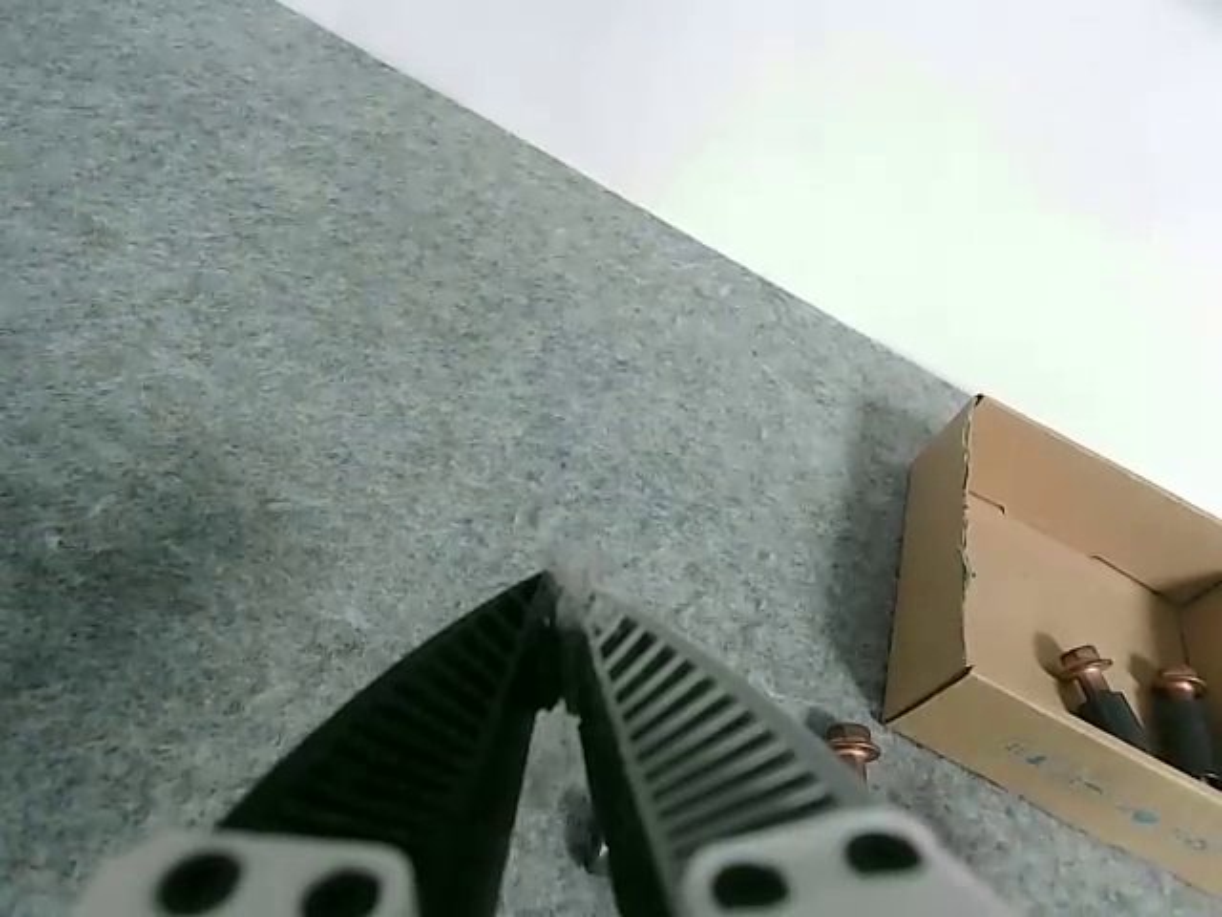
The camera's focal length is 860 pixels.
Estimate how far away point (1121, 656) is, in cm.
38.3
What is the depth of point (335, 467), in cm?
30.5
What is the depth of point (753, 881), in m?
0.076
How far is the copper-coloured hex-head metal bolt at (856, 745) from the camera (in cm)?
28.1
